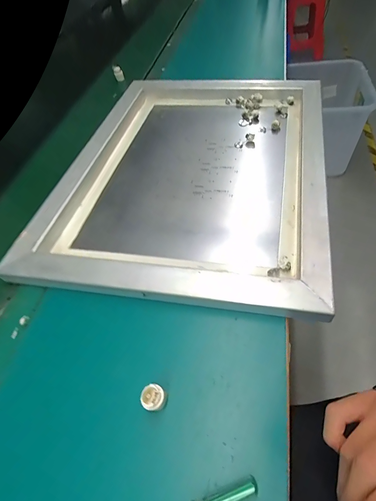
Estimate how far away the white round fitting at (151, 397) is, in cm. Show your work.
Edge pixels: (153, 383), (153, 411)
Real span ~ 2.7 cm
Apparent span = 411 - 383 = 28 px
Focal length ~ 280 px
Distance from the camera = focal length * real span / apparent span = 280 * 2.7 / 28 = 27.0 cm
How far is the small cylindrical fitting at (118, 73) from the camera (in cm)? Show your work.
Edge pixels: (116, 65), (121, 82)
Real span ~ 4.7 cm
Apparent span = sqrt((121 - 116)**2 + (82 - 65)**2) = 18 px
Distance from the camera = focal length * real span / apparent span = 280 * 4.7 / 18 = 73.1 cm
